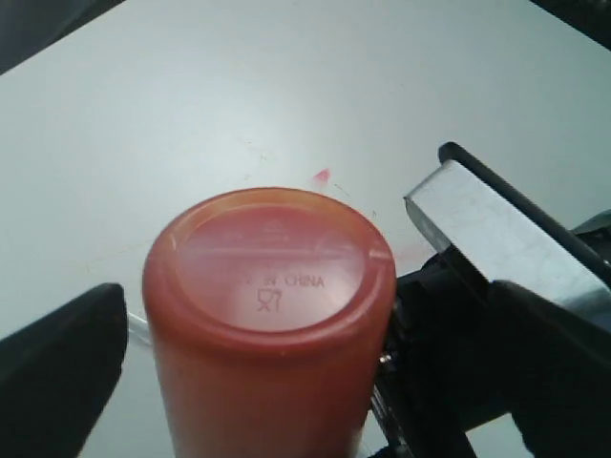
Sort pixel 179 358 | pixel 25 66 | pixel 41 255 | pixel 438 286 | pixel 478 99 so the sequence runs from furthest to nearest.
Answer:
pixel 478 99 > pixel 25 66 > pixel 41 255 > pixel 438 286 > pixel 179 358

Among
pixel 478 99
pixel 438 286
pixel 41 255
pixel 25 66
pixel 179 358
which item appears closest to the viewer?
pixel 179 358

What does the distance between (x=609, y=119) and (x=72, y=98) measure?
2.060 ft

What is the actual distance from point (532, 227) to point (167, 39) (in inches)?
18.14

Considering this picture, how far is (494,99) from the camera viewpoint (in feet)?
1.88

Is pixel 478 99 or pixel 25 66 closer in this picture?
pixel 25 66

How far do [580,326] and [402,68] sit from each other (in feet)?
1.68

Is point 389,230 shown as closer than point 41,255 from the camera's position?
No

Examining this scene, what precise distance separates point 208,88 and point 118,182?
0.455ft

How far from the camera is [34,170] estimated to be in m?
0.40

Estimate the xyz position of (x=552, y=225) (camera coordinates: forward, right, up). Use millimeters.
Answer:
(129, 67, -5)

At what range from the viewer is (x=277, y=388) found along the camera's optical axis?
92 mm

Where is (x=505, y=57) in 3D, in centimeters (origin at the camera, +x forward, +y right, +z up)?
(61.7, 26.2, 19.5)

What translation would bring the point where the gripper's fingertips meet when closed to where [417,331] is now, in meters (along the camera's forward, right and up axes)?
(0.034, 0.036, -0.008)

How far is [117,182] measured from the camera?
1.344 feet

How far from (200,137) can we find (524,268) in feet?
1.22

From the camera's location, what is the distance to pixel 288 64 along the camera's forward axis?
52.3cm

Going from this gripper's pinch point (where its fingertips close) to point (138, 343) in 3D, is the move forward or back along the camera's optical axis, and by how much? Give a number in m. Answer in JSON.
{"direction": "forward", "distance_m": 0.231}

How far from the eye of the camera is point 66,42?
468 mm

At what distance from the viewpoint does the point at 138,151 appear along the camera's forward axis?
42.9 cm

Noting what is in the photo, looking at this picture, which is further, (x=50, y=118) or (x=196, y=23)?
(x=196, y=23)

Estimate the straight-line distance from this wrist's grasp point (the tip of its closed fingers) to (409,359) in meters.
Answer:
0.05

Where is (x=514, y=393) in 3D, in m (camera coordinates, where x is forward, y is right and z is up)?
(0.107, 0.047, -0.042)

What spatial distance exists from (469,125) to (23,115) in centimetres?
45.4

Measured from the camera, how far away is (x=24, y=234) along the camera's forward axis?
371 millimetres

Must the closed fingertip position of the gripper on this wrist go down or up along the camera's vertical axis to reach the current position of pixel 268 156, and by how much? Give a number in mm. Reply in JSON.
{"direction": "up", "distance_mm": 82}

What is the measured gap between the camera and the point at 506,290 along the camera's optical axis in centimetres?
11.0
